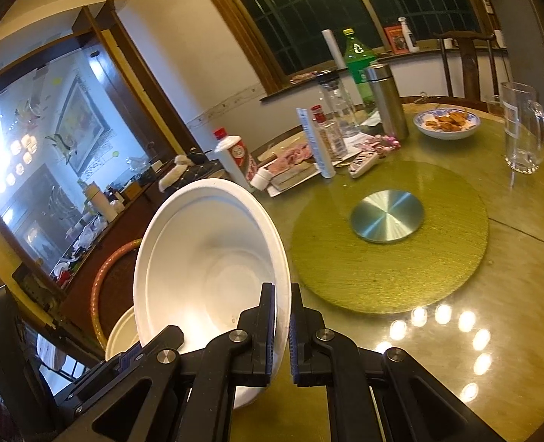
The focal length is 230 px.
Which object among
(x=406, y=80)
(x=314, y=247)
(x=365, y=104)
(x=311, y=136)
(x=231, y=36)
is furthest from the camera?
(x=231, y=36)

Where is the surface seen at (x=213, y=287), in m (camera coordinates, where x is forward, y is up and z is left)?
(0.189, -0.057, 0.050)

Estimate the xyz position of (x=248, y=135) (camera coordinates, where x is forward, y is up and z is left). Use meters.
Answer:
(1.881, 0.727, 0.201)

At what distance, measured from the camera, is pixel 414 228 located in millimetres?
293

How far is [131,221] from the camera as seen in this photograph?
1247 millimetres

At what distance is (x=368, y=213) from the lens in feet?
1.19

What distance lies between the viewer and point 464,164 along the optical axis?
0.33 m

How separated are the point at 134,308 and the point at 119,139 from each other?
170.2cm

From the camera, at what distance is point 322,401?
202 millimetres

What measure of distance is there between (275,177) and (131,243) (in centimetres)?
102.2

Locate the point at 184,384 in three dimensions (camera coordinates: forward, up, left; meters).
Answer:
(0.065, -0.059, 0.033)

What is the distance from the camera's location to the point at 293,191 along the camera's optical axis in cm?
53.5

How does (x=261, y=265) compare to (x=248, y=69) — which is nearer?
(x=261, y=265)

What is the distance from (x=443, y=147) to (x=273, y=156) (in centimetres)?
51.1

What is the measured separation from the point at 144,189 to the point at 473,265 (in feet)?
5.29

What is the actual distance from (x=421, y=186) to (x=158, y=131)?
1.74 meters

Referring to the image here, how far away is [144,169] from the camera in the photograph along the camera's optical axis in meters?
1.39

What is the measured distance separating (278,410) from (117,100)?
2048mm

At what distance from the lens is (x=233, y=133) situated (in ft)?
6.27

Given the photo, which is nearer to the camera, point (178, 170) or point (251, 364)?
point (251, 364)

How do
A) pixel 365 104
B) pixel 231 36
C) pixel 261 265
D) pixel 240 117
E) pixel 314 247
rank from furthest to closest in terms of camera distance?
1. pixel 240 117
2. pixel 231 36
3. pixel 365 104
4. pixel 314 247
5. pixel 261 265

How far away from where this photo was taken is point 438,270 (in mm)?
233

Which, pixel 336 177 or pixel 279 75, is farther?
pixel 279 75
